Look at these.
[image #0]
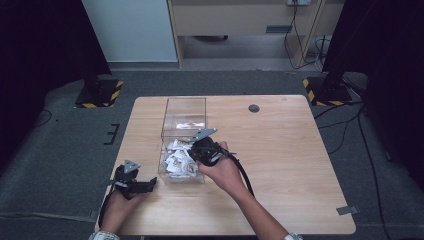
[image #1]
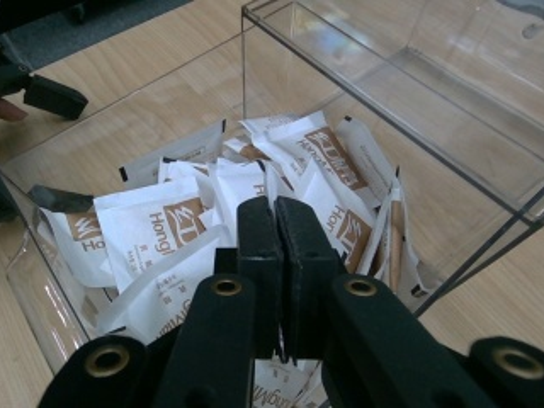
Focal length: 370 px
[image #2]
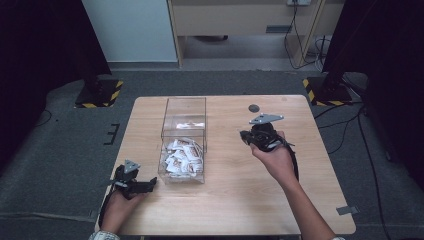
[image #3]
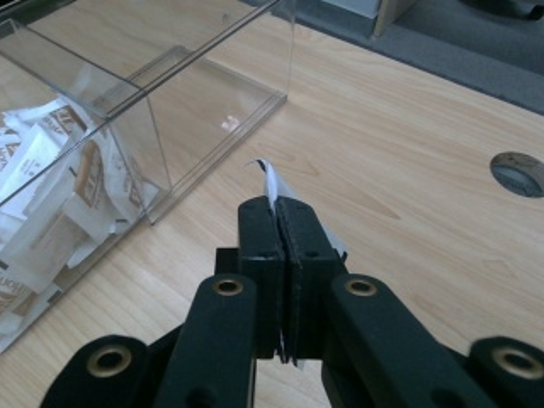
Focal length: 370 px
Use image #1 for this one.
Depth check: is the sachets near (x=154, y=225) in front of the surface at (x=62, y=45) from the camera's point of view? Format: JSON {"result": true}
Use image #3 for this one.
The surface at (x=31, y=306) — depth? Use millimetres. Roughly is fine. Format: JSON {"result_mm": 221}
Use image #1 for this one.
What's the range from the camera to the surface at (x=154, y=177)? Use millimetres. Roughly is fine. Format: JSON {"result_mm": 198}
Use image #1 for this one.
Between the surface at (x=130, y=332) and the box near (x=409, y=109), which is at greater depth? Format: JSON {"result": "box near (x=409, y=109)"}
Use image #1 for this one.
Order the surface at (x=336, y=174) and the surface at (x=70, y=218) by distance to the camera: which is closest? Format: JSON {"result": "surface at (x=70, y=218)"}
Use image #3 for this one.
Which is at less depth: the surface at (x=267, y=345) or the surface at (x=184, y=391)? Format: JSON {"result": "surface at (x=184, y=391)"}
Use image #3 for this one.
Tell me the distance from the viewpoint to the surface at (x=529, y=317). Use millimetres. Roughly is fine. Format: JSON {"result_mm": 252}
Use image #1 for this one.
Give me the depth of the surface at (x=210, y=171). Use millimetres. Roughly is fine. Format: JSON {"result_mm": 177}
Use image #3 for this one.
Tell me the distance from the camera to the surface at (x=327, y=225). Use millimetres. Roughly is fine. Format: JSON {"result_mm": 285}
